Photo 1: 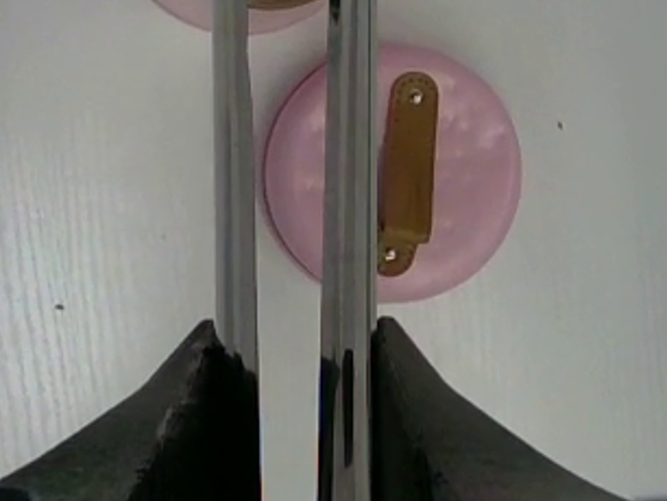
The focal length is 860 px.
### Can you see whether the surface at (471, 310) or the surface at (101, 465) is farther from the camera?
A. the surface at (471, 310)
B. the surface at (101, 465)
A. the surface at (471, 310)

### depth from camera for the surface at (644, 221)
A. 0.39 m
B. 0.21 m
A. 0.39 m

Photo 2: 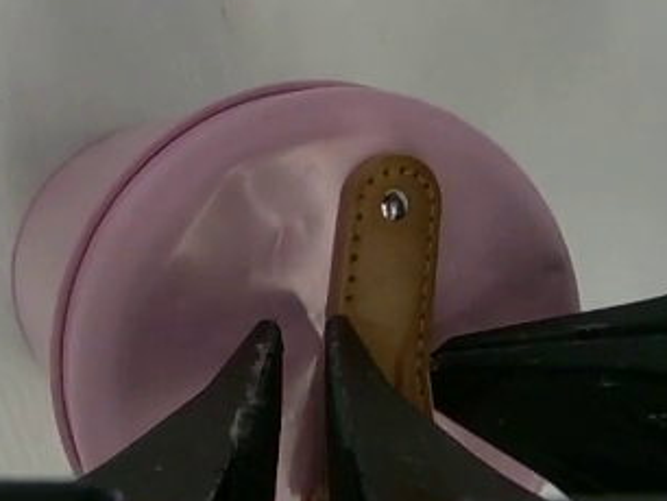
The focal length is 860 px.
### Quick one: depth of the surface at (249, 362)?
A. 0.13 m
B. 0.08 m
A. 0.13 m

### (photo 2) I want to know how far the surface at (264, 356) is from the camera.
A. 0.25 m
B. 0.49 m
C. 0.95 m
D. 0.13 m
D. 0.13 m

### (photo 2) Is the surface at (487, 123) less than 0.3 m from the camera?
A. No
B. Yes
A. No

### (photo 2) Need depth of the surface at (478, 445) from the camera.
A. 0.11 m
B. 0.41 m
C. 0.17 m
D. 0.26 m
C. 0.17 m

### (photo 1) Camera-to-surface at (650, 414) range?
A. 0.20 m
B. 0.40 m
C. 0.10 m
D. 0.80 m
B. 0.40 m

